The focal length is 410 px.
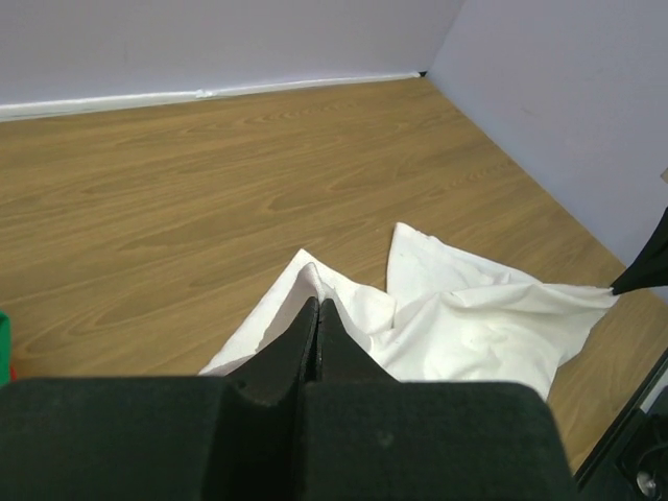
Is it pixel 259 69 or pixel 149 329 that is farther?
pixel 259 69

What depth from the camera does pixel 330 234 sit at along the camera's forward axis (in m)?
0.552

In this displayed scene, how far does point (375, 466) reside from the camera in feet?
0.096

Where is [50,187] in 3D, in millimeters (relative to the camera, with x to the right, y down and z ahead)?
(-327, -78, 462)

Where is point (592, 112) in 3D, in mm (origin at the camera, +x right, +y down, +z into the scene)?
(465, -261, 736)

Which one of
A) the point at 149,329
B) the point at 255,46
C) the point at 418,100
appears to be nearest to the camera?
the point at 149,329

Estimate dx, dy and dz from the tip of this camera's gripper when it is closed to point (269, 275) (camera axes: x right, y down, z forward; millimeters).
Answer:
(-72, 4, 332)

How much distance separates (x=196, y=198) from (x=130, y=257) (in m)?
0.115

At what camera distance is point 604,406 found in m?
0.525

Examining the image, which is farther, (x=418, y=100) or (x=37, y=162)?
(x=418, y=100)

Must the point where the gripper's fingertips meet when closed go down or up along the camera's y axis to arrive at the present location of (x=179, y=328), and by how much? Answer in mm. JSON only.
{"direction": "down", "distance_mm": 55}

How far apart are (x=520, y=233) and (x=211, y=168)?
1.666 feet

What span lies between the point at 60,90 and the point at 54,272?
28.8 centimetres

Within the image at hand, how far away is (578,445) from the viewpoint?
478 mm

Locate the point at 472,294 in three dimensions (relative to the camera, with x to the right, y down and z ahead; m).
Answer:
(0.170, 0.049, 0.513)

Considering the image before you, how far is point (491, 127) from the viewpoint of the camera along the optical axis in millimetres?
897

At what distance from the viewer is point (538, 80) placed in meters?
0.791

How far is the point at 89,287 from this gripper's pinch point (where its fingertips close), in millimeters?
354

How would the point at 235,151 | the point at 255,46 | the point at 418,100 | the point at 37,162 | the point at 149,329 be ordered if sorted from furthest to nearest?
the point at 418,100
the point at 255,46
the point at 235,151
the point at 37,162
the point at 149,329

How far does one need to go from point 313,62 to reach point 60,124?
434 millimetres

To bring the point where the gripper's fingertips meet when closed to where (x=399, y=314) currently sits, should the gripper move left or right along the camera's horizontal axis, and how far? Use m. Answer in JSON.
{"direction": "right", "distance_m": 0.081}

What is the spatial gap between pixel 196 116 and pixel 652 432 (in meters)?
0.754

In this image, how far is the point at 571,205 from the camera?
2.658 ft

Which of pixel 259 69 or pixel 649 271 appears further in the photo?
pixel 259 69

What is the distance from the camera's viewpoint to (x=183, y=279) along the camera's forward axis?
44.4cm

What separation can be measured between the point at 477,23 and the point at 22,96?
823 mm

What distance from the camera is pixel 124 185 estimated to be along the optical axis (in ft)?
1.628
